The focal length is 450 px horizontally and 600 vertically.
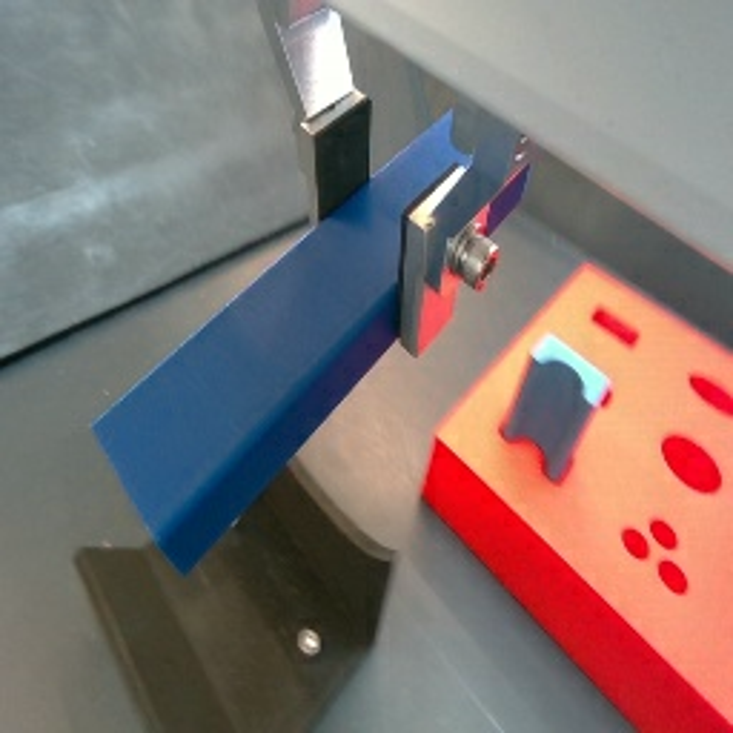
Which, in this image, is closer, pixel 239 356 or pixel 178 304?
pixel 239 356

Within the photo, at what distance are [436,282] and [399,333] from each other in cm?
2.1

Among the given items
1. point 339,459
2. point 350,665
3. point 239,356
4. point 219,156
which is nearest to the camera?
point 239,356

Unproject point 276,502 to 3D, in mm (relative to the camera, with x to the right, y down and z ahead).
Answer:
(-50, 62, 271)

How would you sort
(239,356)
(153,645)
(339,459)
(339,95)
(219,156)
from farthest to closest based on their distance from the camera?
(219,156) → (339,459) → (153,645) → (339,95) → (239,356)

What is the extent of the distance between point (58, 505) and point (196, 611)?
10.9cm

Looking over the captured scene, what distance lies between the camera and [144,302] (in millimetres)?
387

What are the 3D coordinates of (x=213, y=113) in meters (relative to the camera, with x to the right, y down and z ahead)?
(-0.142, -0.186, 0.436)

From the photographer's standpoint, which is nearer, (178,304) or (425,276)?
(425,276)

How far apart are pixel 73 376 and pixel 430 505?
27.3cm

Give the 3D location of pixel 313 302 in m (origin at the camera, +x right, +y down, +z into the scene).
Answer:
(-0.013, -0.014, 0.130)

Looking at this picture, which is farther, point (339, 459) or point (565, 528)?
point (339, 459)

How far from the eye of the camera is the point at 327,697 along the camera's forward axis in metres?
0.226

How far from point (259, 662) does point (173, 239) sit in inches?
11.31

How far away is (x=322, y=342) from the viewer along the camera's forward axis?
12.3 cm

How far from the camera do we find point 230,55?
1.488 ft

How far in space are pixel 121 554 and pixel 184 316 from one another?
0.586ft

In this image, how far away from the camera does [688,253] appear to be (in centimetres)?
44.5

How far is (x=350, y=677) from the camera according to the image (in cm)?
23.9

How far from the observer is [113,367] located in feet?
1.122

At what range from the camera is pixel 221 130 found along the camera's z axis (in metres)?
0.439

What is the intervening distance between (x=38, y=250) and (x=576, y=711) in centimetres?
43.5

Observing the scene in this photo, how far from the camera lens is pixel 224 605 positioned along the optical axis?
24.5cm
